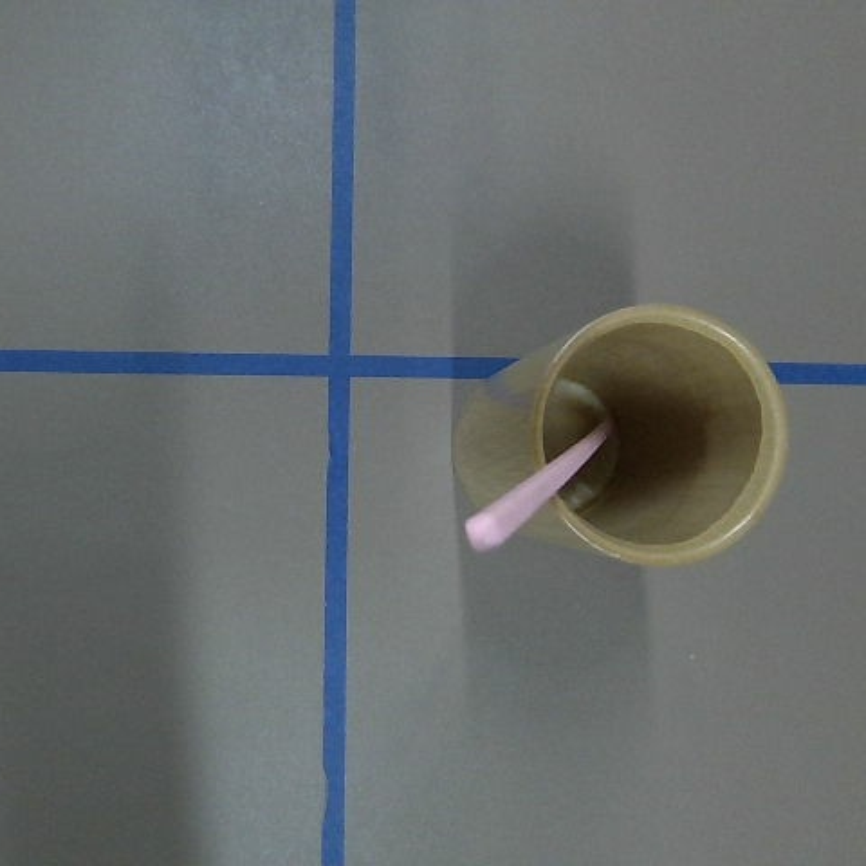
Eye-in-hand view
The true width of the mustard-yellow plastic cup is 0.079 m.
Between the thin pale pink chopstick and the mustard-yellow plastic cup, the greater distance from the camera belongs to the mustard-yellow plastic cup.
